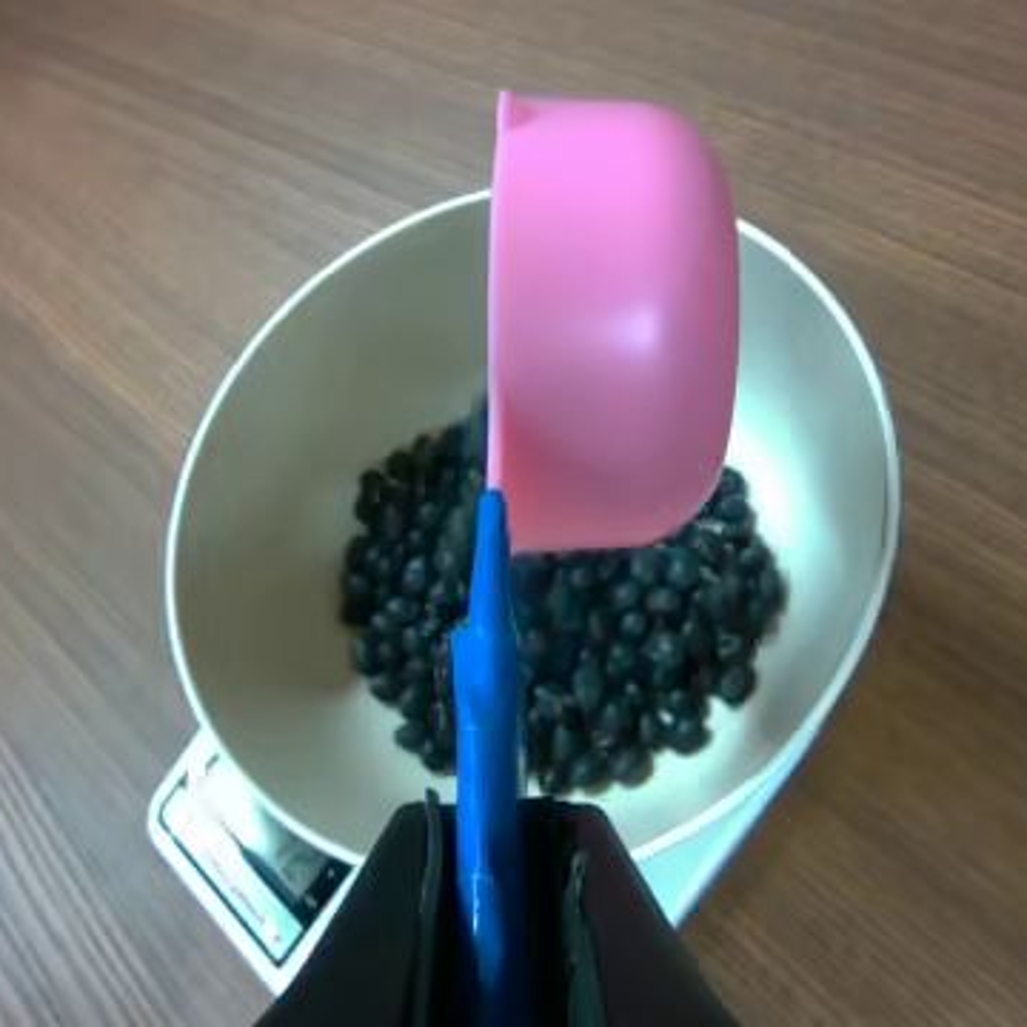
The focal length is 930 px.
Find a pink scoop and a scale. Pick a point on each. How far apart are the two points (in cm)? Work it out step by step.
Pink scoop: pixel (614, 238), depth ≈ 12.6 cm
Scale: pixel (266, 882), depth ≈ 27.8 cm
Difference in the image plane ≈ 17.3 cm
Depth difference = 27.8 − 12.6 = 15.2 cm
Total distance = √(difference in the image plane² + depth difference²) = √(17.3² + 15.2²) = 23.0 cm
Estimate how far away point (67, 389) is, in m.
0.411
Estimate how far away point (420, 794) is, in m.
0.234
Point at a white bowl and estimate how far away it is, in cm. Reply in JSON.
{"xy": [355, 375], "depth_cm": 26.4}
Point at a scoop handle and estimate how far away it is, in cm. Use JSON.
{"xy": [489, 680], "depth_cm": 8.5}
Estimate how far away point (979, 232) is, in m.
0.301
